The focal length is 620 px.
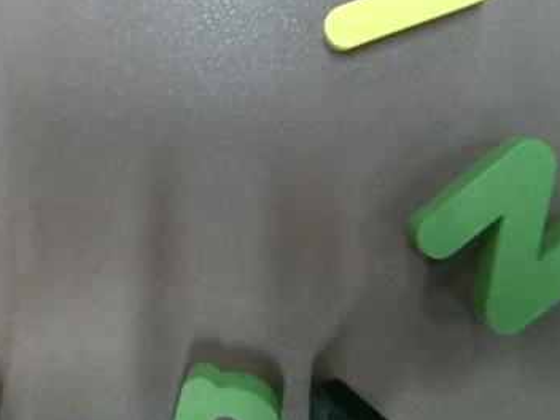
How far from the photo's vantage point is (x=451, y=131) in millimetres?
133

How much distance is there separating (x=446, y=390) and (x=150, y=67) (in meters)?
0.095

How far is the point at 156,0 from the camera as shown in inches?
5.02

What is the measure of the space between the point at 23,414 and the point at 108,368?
0.025 meters

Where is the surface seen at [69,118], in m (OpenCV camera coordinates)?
(-0.047, -0.020, 0.132)

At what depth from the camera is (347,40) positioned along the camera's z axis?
123mm

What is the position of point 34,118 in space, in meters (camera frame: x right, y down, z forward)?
(-0.055, -0.020, 0.132)

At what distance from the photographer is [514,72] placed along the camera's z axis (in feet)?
0.430

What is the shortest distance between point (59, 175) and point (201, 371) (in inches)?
2.12

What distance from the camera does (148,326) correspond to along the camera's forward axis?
14.0 centimetres

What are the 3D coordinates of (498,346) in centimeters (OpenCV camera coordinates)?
(4.6, 2.8, 14.1)

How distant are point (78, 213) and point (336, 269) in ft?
0.192

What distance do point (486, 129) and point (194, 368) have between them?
81mm

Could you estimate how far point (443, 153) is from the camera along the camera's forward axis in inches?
5.28

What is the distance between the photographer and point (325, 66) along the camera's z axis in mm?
130

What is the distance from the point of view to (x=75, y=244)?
0.449 feet

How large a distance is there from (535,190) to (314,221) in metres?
0.044

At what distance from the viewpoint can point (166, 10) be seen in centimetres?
12.8
